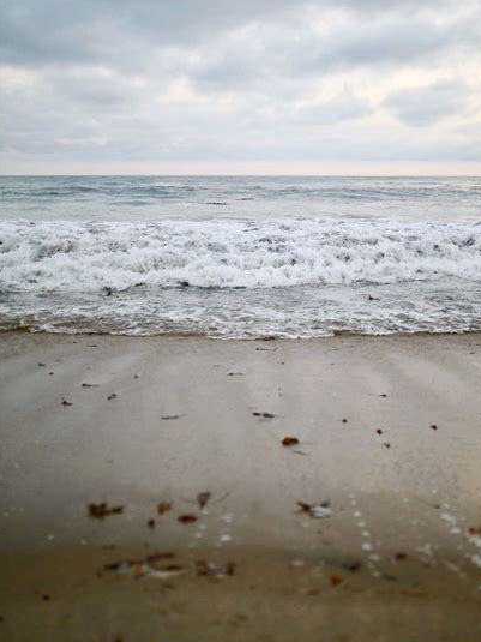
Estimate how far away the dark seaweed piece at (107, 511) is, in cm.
230.7
